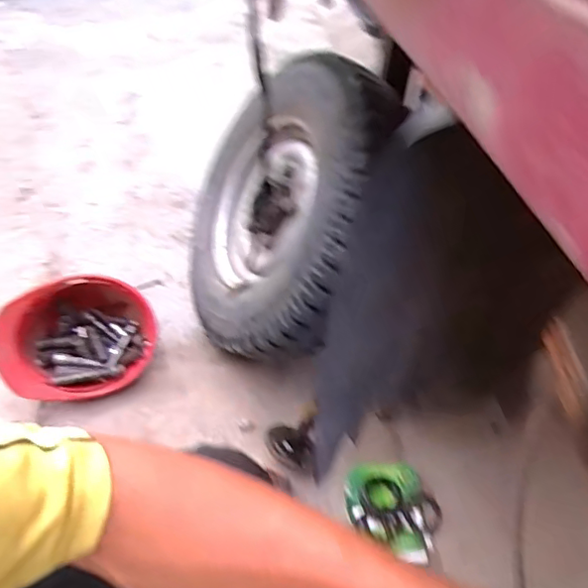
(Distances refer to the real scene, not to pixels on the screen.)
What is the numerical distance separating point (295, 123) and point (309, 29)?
1712 mm

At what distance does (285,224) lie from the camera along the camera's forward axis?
1019 mm

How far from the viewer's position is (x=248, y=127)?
45.91 inches

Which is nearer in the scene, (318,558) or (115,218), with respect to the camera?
(318,558)

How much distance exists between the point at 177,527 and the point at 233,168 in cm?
100.1

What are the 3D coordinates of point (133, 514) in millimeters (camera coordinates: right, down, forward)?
(-91, 124, 316)

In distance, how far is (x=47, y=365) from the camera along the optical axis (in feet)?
3.49

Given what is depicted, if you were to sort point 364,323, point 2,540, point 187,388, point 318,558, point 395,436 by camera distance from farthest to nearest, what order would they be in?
point 187,388, point 395,436, point 364,323, point 318,558, point 2,540

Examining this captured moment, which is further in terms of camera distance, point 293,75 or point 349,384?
point 293,75

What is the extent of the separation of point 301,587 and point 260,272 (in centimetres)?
75.9

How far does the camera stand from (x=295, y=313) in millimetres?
870

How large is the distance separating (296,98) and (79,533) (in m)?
0.87

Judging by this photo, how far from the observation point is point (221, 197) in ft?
4.10

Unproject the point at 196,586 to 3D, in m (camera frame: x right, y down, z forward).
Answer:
(-0.056, 0.167, 0.321)

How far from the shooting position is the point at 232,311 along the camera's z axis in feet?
3.27

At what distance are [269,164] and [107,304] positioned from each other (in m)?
0.43

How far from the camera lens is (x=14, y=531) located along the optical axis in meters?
0.27

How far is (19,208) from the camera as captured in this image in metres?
1.55

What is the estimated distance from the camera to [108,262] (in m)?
1.39

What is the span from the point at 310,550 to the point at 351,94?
2.634 feet

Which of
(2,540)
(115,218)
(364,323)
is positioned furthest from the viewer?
(115,218)

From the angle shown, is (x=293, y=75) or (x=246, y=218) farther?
(x=246, y=218)

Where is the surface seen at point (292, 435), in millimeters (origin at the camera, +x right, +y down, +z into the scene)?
(-4, 248, 994)
